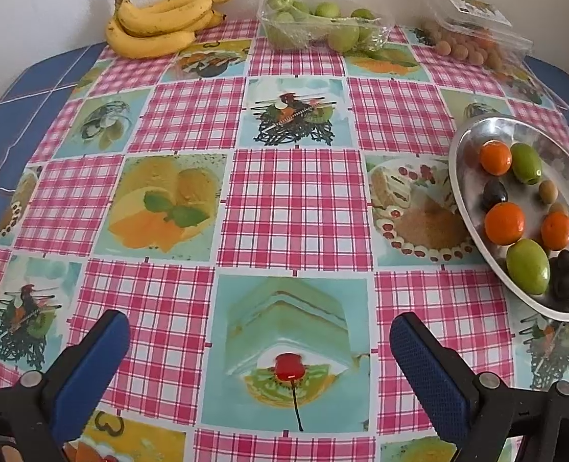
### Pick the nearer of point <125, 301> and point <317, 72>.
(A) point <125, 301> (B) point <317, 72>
(A)

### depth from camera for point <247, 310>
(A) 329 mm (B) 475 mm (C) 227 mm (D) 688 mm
(C)

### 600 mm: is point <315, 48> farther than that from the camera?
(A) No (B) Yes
(A)

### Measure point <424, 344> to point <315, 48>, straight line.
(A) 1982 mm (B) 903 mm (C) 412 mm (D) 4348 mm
(C)

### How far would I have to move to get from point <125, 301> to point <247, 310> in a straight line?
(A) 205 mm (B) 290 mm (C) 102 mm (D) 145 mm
(C)

